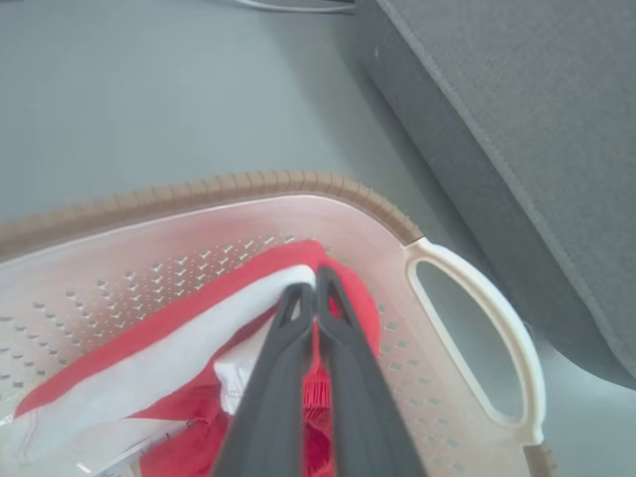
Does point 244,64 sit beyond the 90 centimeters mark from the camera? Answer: no
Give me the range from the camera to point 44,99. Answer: roughly 29.5 centimeters
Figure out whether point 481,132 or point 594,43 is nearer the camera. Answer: point 594,43
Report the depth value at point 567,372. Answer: roughly 32.2 centimeters
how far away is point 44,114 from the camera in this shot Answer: roughly 29.0 centimeters
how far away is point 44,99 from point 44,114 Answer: roughly 1.8 centimeters
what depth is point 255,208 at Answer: roughly 18.2 centimeters
